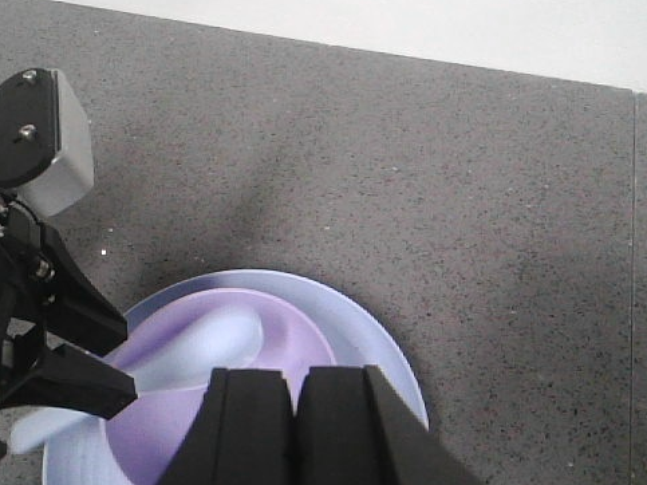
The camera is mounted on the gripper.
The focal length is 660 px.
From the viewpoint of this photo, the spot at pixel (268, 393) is 10.5 cm away.
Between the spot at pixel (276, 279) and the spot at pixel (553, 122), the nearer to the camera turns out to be the spot at pixel (276, 279).
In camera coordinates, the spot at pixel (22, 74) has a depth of 26.6 cm.
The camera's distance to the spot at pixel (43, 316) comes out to 30.8 cm.
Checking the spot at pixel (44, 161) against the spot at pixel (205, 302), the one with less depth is the spot at pixel (44, 161).
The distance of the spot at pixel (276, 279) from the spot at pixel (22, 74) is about 22.1 cm.
